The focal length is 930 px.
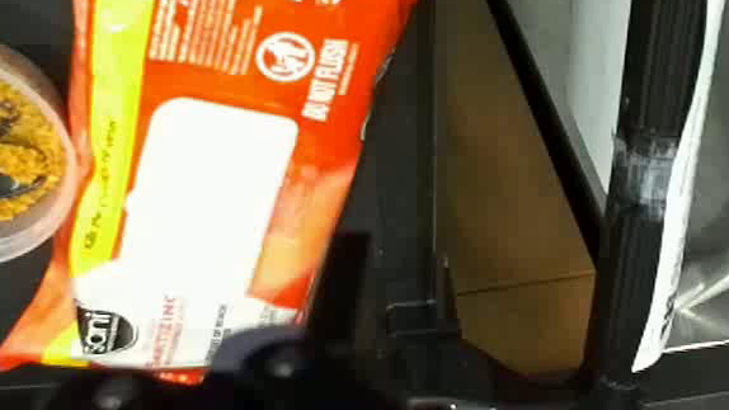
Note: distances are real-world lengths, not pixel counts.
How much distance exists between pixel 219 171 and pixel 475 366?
18.3 cm

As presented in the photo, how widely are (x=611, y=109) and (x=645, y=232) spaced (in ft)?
0.505

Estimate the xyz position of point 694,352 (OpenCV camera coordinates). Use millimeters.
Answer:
(211, 95, 583)

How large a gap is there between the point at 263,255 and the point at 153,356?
0.085m

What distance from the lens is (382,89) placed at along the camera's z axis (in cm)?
47.1

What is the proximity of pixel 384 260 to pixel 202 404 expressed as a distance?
0.423 m

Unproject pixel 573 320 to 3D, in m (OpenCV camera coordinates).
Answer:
(0.151, 0.084, 0.665)

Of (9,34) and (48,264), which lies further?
(48,264)

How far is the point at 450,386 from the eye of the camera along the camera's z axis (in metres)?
0.505

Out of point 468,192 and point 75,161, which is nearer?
point 75,161

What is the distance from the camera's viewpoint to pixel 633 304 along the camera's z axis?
0.405m

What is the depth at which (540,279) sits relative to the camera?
703mm

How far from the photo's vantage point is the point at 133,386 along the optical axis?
0.362 ft

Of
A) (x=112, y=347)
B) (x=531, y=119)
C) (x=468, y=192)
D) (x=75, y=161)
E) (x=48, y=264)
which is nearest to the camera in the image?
(x=75, y=161)

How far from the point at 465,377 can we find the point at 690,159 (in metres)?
0.200

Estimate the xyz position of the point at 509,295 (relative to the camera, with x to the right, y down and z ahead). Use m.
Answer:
(0.109, 0.067, 0.691)

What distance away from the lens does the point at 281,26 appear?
0.393 meters

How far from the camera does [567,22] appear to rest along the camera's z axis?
3.302 ft

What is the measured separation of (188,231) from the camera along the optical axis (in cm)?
45.3

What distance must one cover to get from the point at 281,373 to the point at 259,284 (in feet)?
1.213

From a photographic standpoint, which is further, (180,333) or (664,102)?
(180,333)

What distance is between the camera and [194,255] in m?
0.462

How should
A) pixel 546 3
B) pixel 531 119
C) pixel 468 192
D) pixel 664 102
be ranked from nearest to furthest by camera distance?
pixel 664 102 < pixel 468 192 < pixel 531 119 < pixel 546 3
